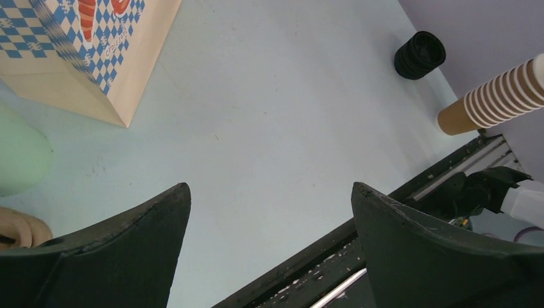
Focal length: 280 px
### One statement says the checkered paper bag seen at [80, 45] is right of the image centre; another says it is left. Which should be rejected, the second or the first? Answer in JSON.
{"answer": "the first"}

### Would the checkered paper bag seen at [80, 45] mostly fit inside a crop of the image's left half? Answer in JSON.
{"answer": "yes"}

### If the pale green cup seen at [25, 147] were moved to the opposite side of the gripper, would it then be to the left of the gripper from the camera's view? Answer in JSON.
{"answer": "no"}

